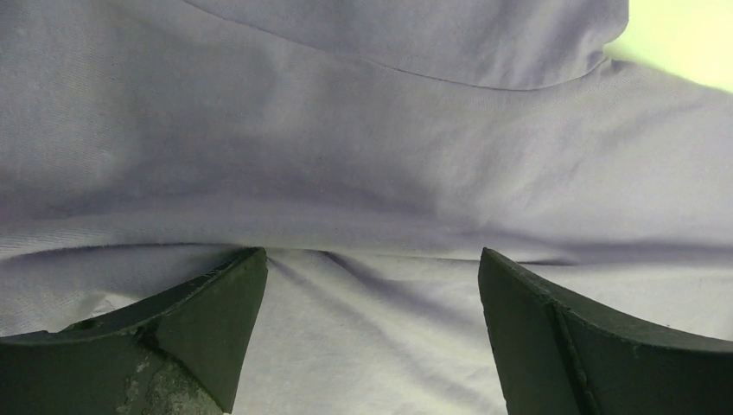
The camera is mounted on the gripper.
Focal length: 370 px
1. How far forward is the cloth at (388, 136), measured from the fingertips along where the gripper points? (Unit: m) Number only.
0.036
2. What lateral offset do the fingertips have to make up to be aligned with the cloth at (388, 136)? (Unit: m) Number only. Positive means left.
-0.007
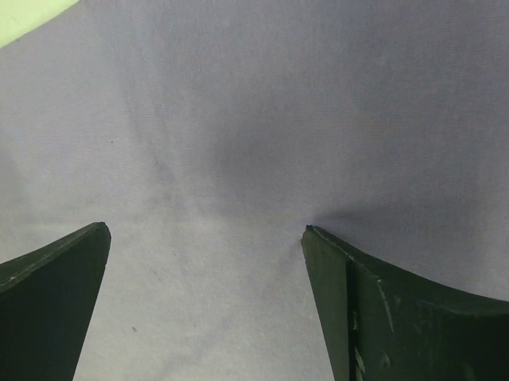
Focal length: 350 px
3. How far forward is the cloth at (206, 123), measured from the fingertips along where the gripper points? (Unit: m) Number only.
0.047
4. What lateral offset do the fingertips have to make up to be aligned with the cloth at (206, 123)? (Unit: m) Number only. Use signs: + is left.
0.001
